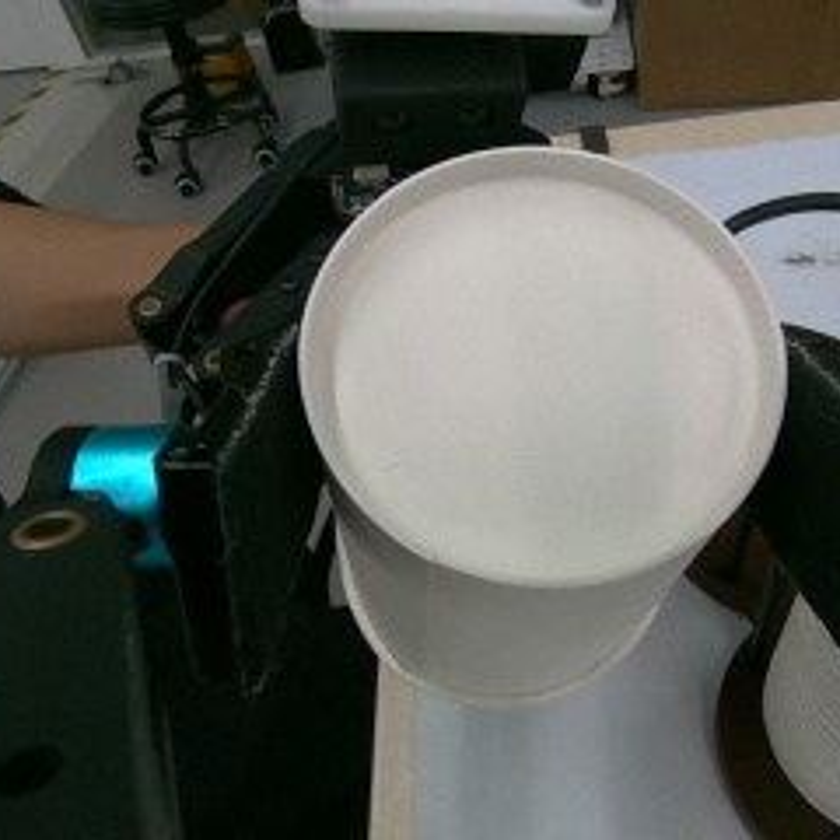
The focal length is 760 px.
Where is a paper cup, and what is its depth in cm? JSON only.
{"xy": [544, 341], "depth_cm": 9.8}
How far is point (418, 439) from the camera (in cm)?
9.3
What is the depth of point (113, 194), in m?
1.967
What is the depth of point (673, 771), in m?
0.263
